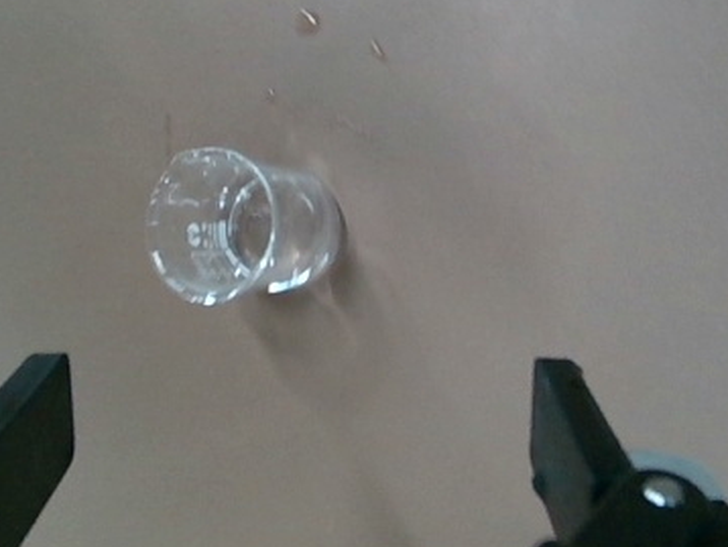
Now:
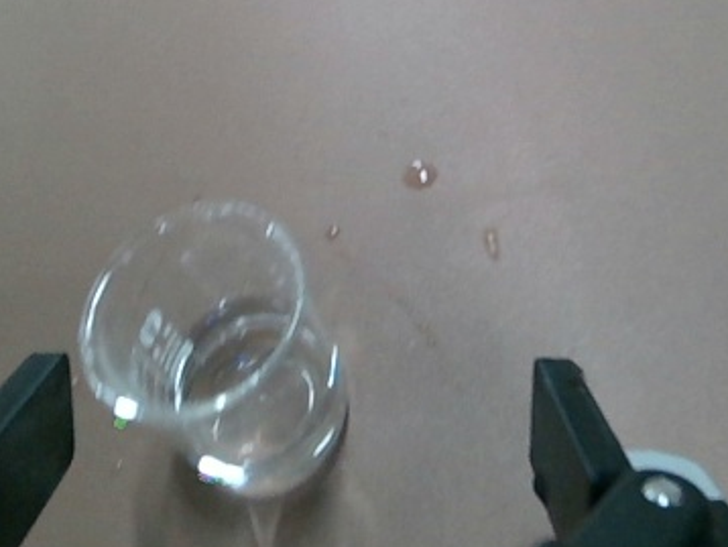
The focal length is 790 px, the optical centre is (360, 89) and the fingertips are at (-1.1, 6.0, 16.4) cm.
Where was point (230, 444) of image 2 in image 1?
[282, 262]
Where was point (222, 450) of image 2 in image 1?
[279, 270]
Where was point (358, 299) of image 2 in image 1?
[311, 132]
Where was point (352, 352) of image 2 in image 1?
[323, 170]
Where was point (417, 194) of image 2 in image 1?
[313, 37]
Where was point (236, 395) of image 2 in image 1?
[270, 243]
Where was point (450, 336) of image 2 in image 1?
[384, 132]
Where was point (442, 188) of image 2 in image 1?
[328, 25]
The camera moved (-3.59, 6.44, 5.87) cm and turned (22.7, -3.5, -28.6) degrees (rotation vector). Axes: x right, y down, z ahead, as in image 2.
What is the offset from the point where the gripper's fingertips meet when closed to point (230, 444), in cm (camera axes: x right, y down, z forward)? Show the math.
In image 1: (282, 262)
Lens distortion: small
Corrected for the turn = (282, 262) rotated by (-22.7, 3.5, 28.6) degrees = (149, 563)
Shift in y = 563 - 444 = 119 px
Pixels from centre = 563 - 89 = 474 px
Depth = (focal length × move down - pixels from centre × move ahead) / shift = (790 × 6.44 - 474 × 5.87) / 119 = (5087.6 - 2782.38) / 119 = 2305.22 / 119 = 19.4 cm
Right of the camera = (x - centre x) × depth / focal length = (230 - 360) × 19.4 / 790 = -3.2 cm
Down from the camera = (y - centre y) × depth / focal length = (444 - 89) × 19.4 / 790 = 8.7 cm
From the fingertips = (right, down, depth) - fingertips = (-3.2, 8.7, 19.4) - (-1.1, 6.0, 16.4) = (-2.1, 2.7, 3.0) cm
Would closing now pinch that exact spot? no
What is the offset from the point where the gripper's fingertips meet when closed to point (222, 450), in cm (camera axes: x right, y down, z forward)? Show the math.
In image 1: (279, 270)
Lens distortion: small
Corrected for the turn = (279, 270) rotated by (-22.7, 3.5, 28.6) degrees = (141, 570)
Shift in y = 570 - 450 = 120 px
Pixels from centre = 570 - 89 = 481 px
Depth = (focal length × move down - pixels from centre × move ahead) / shift = (790 × 6.44 - 481 × 5.87) / 120 = (5087.6 - 2823.47) / 120 = 2264.13 / 120 = 18.9 cm
Right of the camera = (x - centre x) × depth / focal length = (222 - 360) × 18.9 / 790 = -3.3 cm
Down from the camera = (y - centre y) × depth / focal length = (450 - 89) × 18.9 / 790 = 8.6 cm
From the fingertips = (right, down, depth) - fingertips = (-3.3, 8.6, 18.9) - (-1.1, 6.0, 16.4) = (-2.2, 2.6, 2.5) cm
Would closing now pinch that exact spot? no
